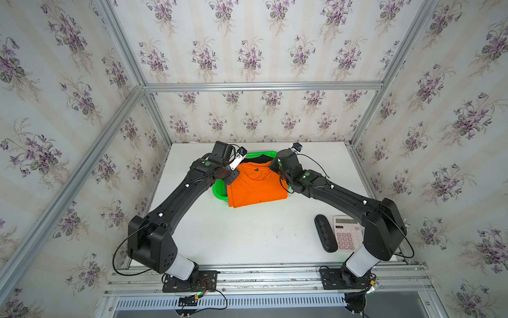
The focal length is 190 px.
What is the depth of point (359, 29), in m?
0.812
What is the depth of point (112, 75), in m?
0.780
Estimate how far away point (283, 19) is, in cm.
78.4
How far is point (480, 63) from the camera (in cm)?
59.7
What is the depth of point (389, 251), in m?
0.446
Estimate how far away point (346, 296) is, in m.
0.722
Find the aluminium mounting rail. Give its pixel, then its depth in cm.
(415, 277), 76.8 cm
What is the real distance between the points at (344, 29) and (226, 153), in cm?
72.0
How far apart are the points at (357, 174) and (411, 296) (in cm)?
56.4
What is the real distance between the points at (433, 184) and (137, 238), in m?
1.005
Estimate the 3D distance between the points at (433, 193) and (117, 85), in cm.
134.4
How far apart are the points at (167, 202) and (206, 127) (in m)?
0.785
